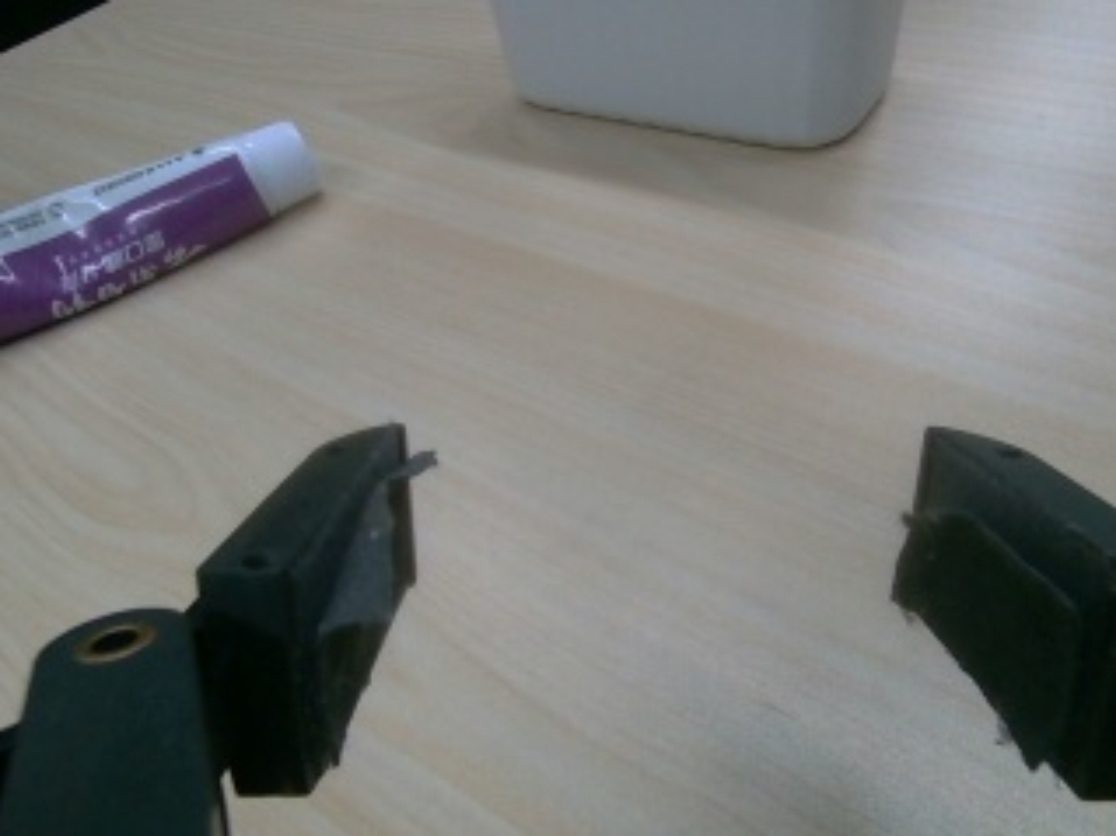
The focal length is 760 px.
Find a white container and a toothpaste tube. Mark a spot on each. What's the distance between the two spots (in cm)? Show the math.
White container: at (757, 71), depth ≈ 24.5 cm
Toothpaste tube: at (78, 246), depth ≈ 25.6 cm
Gap in the image plane ≈ 23.4 cm
Depth gap = 25.6 − 24.5 = 1.1 cm
Total distance = √(gap in the image plane² + depth gap²) = √(23.4² + 1.1²) = 23.4 cm
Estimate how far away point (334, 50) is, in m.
0.39
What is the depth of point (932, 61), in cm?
28.9
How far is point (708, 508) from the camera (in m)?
0.17
